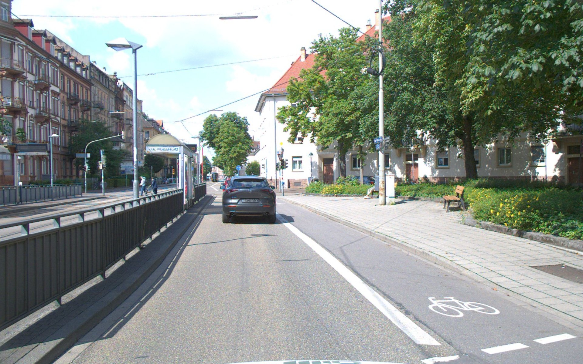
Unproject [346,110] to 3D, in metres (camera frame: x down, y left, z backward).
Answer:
(-4.54, -3.53, -34.30)

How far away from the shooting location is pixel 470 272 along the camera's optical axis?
26.0 feet

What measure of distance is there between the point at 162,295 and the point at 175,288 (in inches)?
15.0

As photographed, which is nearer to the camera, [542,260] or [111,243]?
[111,243]

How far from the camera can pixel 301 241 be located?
461 inches

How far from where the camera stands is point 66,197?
35.1m

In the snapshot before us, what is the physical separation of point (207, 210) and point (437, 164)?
31177 mm

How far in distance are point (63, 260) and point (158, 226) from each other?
6.63 meters

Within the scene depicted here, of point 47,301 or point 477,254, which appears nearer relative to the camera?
point 47,301

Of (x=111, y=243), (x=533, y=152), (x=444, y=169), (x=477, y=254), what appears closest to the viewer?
(x=111, y=243)

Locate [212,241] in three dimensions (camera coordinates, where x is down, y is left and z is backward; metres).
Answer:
(1.42, 2.01, -11.75)

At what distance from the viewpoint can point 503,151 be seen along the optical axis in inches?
1717

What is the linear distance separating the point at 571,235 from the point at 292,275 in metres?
5.66

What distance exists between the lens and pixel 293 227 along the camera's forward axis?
49.0ft

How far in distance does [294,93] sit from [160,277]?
40.3 m

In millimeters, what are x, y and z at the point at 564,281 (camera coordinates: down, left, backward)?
(1408, -3865, -7079)

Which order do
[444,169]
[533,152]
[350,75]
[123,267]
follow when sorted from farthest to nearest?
[444,169] > [533,152] > [350,75] > [123,267]

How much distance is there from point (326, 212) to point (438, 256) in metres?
11.0

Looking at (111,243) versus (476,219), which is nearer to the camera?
(111,243)

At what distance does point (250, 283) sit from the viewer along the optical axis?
713 centimetres

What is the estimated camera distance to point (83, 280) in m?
5.92

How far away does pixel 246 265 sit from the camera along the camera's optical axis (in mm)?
8629

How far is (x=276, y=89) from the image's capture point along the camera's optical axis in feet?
184
